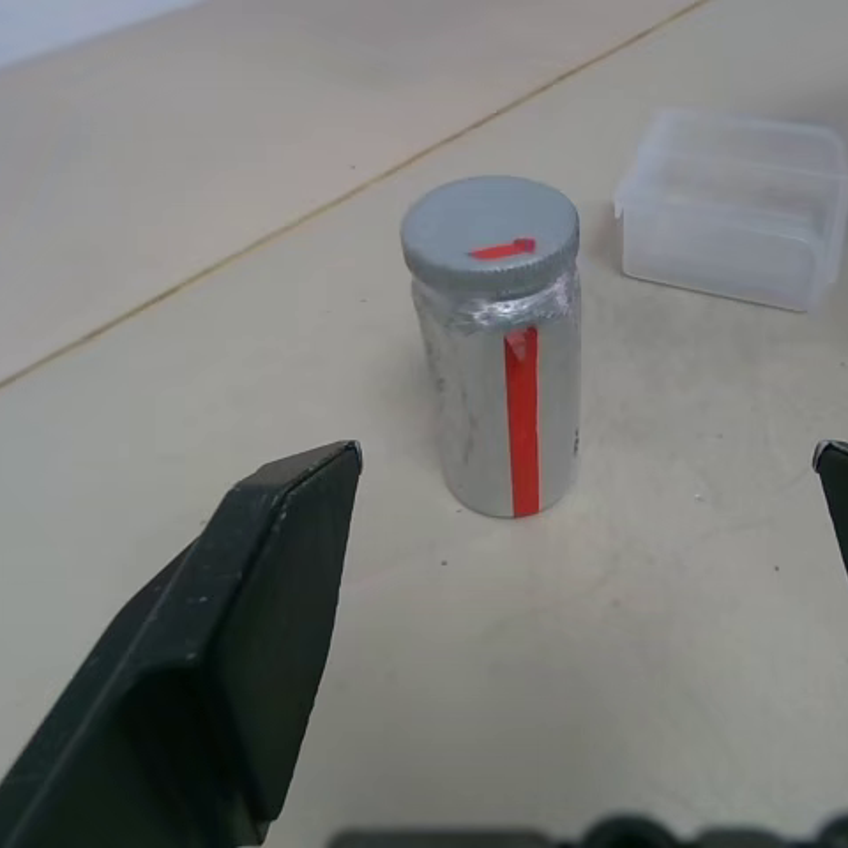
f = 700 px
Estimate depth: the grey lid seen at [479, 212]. Somewhere near 19.3 centimeters.
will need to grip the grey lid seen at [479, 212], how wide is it roughly 4.8 centimeters
